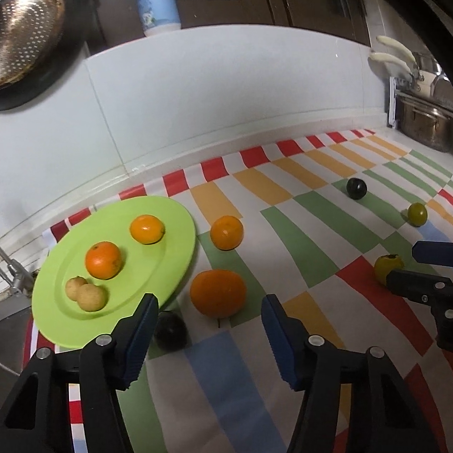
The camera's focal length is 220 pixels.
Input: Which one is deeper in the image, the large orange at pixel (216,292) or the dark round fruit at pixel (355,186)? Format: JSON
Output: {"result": "dark round fruit"}
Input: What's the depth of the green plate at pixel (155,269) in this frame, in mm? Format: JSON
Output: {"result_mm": 203}
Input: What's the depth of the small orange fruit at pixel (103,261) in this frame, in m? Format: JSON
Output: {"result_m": 0.196}
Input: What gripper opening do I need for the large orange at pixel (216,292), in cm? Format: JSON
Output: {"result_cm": 3.9}
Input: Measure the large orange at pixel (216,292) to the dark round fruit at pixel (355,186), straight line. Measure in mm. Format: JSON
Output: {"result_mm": 212}
